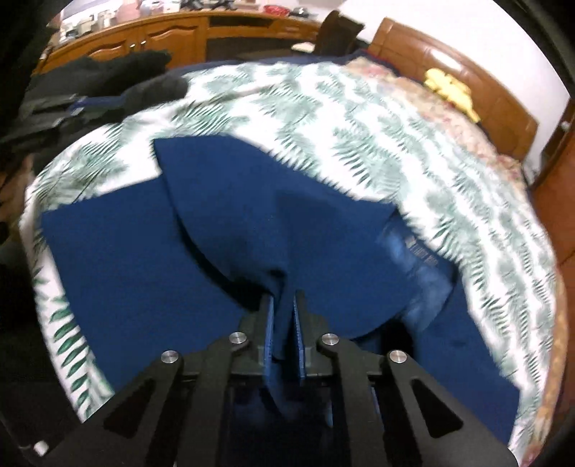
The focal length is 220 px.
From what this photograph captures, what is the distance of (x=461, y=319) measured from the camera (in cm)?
17.3

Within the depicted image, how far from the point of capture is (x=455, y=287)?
199 mm

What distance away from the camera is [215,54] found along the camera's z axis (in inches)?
35.28

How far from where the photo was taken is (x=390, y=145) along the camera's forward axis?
37.9 cm

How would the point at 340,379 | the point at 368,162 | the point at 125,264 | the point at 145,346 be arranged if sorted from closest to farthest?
the point at 340,379 → the point at 145,346 → the point at 125,264 → the point at 368,162

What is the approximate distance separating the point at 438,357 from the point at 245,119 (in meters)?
0.398

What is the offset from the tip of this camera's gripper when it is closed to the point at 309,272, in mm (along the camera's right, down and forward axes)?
(17, -14, 16)

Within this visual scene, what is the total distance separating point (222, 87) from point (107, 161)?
339mm

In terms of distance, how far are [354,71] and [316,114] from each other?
0.857m

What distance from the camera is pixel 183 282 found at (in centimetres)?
13.0

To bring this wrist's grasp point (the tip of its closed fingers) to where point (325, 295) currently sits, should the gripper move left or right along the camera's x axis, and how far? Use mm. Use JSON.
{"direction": "right", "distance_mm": 27}

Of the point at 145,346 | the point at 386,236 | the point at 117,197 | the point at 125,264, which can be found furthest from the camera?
the point at 386,236

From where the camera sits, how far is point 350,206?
0.226m

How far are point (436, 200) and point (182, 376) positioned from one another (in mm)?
407

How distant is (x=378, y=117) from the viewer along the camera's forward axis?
0.464 meters

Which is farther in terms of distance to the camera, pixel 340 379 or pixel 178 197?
pixel 178 197

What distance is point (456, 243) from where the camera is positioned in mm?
264

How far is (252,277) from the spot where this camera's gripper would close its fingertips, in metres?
0.023

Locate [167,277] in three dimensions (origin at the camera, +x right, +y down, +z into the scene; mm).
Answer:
(-75, 25, 130)

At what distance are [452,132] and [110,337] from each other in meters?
1.237

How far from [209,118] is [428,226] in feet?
1.261

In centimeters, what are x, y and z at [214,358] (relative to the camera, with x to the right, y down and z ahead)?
(-2.3, 4.0, 6.4)

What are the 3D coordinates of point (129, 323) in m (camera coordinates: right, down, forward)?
(-0.093, 0.052, 0.105)

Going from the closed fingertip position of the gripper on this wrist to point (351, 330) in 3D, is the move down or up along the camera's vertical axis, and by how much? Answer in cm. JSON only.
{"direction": "down", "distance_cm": 2.2}

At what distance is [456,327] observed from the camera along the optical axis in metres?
0.166

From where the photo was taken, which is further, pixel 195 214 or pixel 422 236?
pixel 422 236

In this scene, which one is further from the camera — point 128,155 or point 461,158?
point 461,158
